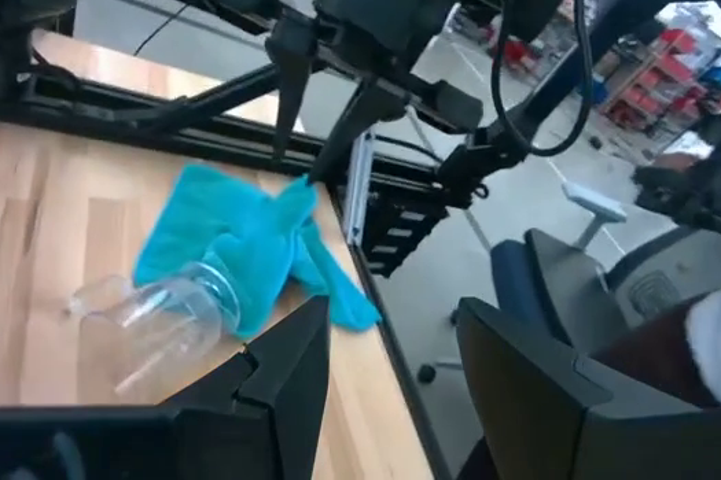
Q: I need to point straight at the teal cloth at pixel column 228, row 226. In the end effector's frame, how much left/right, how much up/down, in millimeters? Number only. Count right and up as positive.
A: (-141, -89)
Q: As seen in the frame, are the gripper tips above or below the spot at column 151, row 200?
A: below
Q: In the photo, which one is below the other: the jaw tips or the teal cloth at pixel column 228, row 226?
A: the jaw tips
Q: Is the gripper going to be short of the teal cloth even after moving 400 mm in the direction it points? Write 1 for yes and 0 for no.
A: 0
